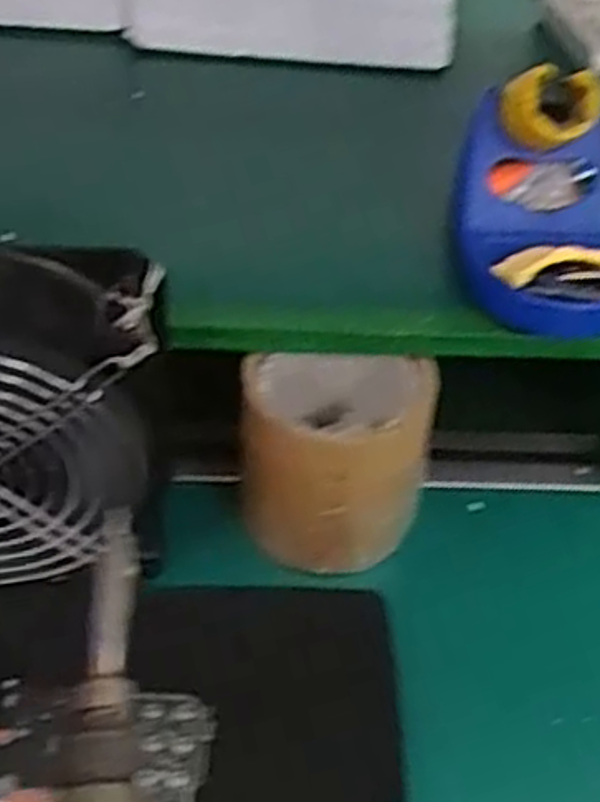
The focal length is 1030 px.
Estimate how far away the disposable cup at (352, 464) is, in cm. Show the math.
Opposite edges: (340, 354), (340, 574)
Actual size ≈ 10.3 cm
Size in pixels = 574 − 354 = 220 px
Distance from the camera = focal length × actual size ÷ size in pixels = 1030 × 10.3 ÷ 220 = 48.2 cm
